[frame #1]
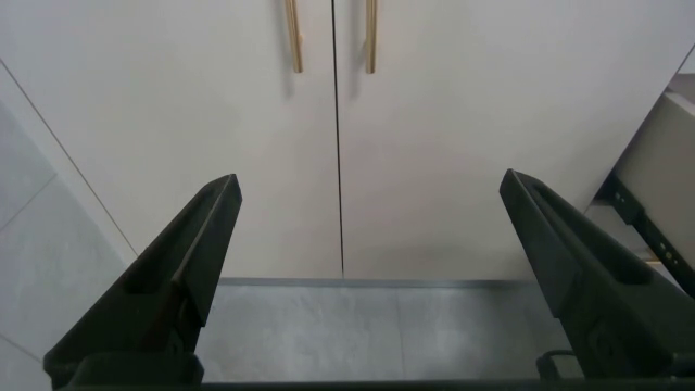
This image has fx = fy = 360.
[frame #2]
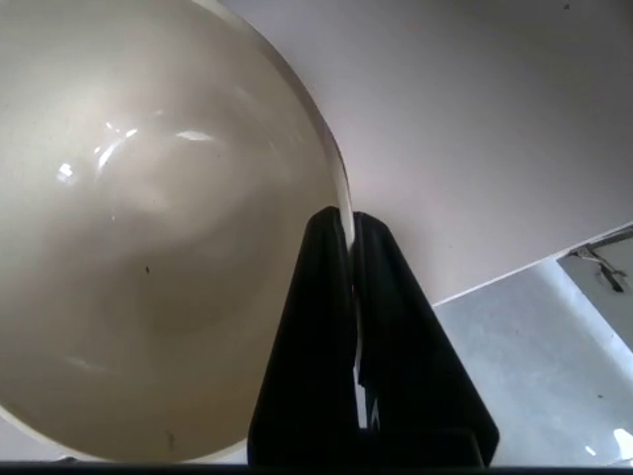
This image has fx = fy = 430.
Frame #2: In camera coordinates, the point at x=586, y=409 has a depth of 453 mm.
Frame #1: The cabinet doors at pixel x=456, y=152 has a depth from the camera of 441 mm.
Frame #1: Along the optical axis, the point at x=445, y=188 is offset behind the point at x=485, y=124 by 68 mm.
